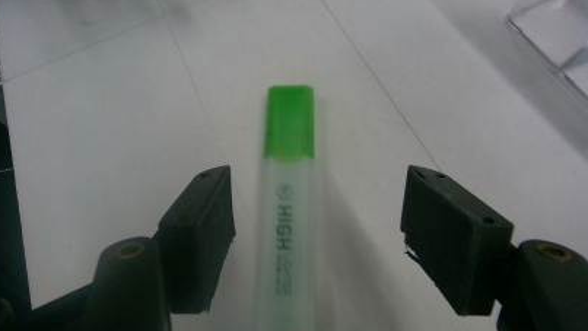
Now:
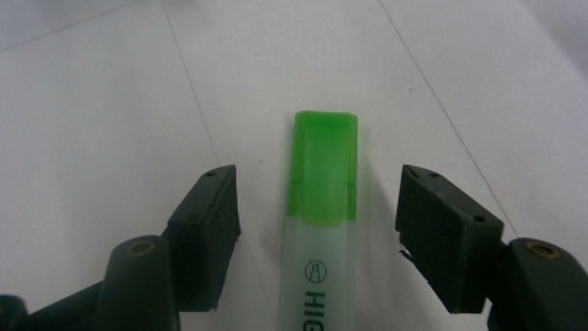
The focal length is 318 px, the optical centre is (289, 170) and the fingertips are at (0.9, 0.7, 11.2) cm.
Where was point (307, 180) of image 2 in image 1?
[276, 133]
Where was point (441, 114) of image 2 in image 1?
[378, 86]
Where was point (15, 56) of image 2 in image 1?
[55, 67]
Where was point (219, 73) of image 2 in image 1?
[211, 68]
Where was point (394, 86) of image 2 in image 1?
[342, 68]
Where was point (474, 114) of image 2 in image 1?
[403, 84]
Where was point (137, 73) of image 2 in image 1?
[149, 73]
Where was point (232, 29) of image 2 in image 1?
[221, 37]
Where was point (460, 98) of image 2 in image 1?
[392, 73]
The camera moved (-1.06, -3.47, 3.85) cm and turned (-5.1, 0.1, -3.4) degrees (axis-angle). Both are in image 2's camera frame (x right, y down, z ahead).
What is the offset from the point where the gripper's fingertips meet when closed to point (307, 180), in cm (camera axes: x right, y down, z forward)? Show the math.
Same point in image 1: (276, 133)
Lens distortion: small
With the camera's turn undone = (276, 133) rotated by (5.1, -0.1, 3.4) degrees = (278, 103)
Parallax in y = 103 − 180 = -77 px
Pixels from centre = 103 − 170 = -67 px
Depth = (focal length × move down − pixels from centre × move ahead) / parallax = (318 × (-3.47) − (-67) × 3.85) / (-77) = (-1103.46 − (-257.95)) / (-77) = -845.51 / (-77) = 11.0 cm
Right of the camera = (x − centre x) × depth / focal length = (307 − 289) × 11.0 / 318 = 0.6 cm
Down from the camera = (y − centre y) × depth / focal length = (180 − 170) × 11.0 / 318 = 0.3 cm
Offset = (right, down, depth) − fingertips = (0.6, 0.3, 11.0) − (0.9, 0.7, 11.2) = (-0.3, -0.4, -0.2) cm
Is that point where the fingertips would close? yes
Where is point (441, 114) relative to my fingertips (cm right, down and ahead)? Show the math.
Same point in image 1: (378, 86)
Lens distortion: small
With the camera's turn undone = (378, 86) rotated by (5.1, -0.1, 3.4) degrees = (386, 61)
Parallax in x = 386 − 441 = -55 px
Pixels from centre = 386 − 289 = 97 px
Depth = (focal length × move right − pixels from centre × move ahead) / parallax = (318 × (-1.06) − 97 × 3.85) / (-55) = (-337.08 − 373.45) / (-55) = -710.53 / (-55) = 12.9 cm
Right of the camera = (x − centre x) × depth / focal length = (441 − 289) × 12.9 / 318 = 6.2 cm
Down from the camera = (y − centre y) × depth / focal length = (114 − 170) × 12.9 / 318 = -2.3 cm
Offset = (right, down, depth) − fingertips = (6.2, -2.3, 12.9) − (0.9, 0.7, 11.2) = (5.3, -3.0, 1.7) cm
Is that point where the fingertips would close? no
